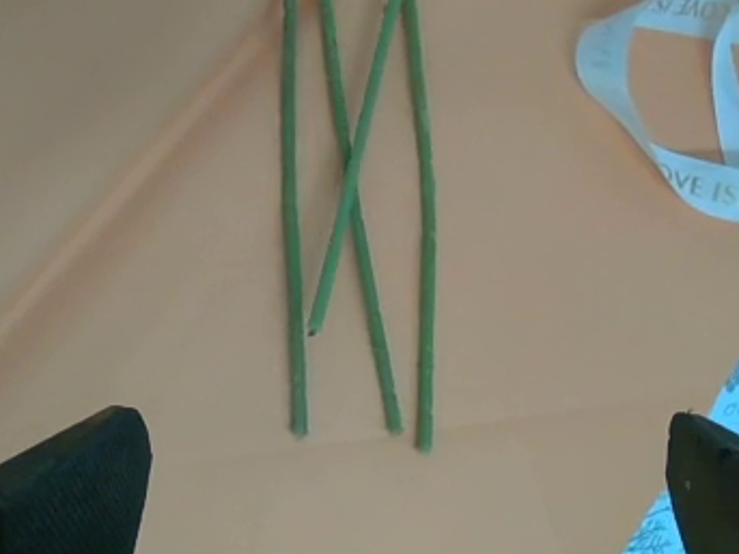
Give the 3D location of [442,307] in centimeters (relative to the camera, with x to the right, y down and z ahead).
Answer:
(3.1, 1.3, 35.8)

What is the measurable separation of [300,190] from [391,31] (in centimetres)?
7.7

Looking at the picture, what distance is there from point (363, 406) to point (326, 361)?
0.03 meters

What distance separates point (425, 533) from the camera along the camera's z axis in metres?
0.35

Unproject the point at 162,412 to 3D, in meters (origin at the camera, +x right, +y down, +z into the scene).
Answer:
(-0.076, 0.050, 0.311)

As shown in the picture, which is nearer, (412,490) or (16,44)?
(16,44)

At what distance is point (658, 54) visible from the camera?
408 millimetres

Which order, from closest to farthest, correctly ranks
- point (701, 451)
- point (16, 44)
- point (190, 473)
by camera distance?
point (701, 451) → point (16, 44) → point (190, 473)

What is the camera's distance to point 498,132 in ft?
1.22

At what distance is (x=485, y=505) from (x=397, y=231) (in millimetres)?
126

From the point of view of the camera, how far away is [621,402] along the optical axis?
395 millimetres

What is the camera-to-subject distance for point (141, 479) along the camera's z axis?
5.78 inches

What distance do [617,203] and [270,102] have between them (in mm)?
171

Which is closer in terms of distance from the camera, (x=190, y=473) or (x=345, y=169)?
(x=190, y=473)

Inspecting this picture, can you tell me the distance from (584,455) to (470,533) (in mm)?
68

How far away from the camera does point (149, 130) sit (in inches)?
12.26

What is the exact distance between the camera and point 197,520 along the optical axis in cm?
31.5

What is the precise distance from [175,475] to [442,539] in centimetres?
11.9

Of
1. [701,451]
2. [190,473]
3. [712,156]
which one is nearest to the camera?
[701,451]

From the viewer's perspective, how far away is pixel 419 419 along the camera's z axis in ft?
1.16

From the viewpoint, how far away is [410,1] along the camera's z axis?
353mm

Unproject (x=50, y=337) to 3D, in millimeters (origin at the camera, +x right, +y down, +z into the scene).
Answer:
(-111, 21, 297)

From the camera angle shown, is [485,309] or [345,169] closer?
[345,169]
